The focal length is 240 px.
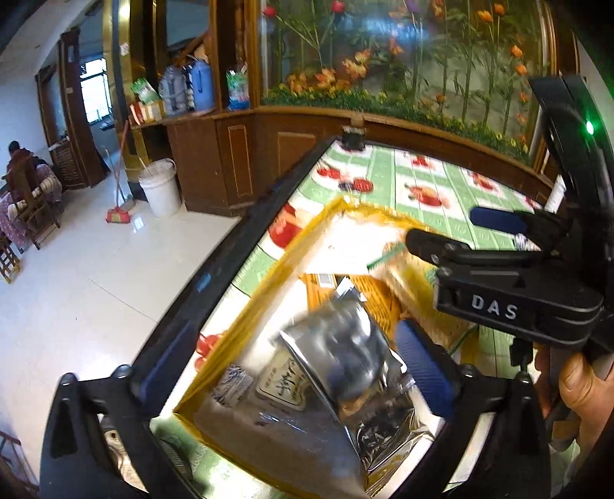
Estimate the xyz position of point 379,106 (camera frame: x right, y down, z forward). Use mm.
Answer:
(456, -787, 1047)

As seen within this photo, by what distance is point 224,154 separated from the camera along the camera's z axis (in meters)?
1.31

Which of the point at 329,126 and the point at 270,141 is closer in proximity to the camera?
the point at 329,126

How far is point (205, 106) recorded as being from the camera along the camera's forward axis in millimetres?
1220

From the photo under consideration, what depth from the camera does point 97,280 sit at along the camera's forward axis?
46.33 inches

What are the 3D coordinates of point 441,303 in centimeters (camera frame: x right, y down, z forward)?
(6.5, 2.3, 8.9)

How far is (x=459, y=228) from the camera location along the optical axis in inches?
12.67

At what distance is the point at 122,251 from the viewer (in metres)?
1.39

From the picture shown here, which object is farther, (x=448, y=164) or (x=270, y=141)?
(x=270, y=141)

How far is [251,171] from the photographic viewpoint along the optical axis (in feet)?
4.82

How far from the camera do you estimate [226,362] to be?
157 mm

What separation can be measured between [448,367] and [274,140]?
1434 mm

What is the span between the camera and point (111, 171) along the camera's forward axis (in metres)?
2.56

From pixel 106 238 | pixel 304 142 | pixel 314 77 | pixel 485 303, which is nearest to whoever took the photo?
pixel 485 303

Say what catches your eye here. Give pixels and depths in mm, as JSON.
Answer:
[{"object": "silver foil snack bag", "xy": [345, 346], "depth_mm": 133}]

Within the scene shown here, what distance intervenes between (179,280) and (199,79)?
122.9cm

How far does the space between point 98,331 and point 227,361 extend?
4.393 ft

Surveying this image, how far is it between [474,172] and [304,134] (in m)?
0.95
